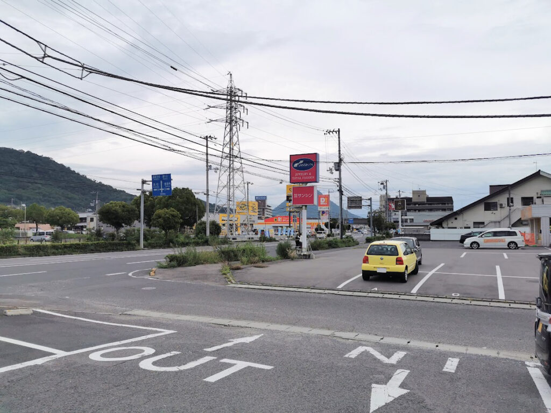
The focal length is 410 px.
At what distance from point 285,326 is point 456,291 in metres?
7.46

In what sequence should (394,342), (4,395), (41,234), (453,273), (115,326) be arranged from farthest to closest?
(41,234), (453,273), (115,326), (394,342), (4,395)

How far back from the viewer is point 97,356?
21.6ft

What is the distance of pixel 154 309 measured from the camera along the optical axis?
36.6 feet

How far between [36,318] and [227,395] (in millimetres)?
7039

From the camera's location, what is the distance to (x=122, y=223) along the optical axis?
66.9 metres

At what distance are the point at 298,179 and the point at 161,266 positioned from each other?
10907 millimetres

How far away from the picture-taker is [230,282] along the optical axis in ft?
54.1

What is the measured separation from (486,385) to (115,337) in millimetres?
6298

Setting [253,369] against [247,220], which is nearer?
[253,369]

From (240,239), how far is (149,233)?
12280 mm

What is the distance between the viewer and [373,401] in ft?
15.6

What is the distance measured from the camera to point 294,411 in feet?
14.8

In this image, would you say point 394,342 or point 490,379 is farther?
point 394,342

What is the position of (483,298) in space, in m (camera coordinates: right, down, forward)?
(6.31, 2.79, 12.54)

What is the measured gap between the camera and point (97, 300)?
12.6 m

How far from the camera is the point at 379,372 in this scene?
579 cm

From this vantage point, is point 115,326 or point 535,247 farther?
point 535,247

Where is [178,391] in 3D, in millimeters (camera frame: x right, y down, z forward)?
(-1185, 2255, 5039)

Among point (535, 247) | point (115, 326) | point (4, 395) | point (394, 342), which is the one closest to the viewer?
point (4, 395)

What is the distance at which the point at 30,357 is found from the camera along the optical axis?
6.50m

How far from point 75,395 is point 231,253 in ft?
62.5

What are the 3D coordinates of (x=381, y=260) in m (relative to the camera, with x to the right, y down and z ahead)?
(4.02, 2.06, 15.71)
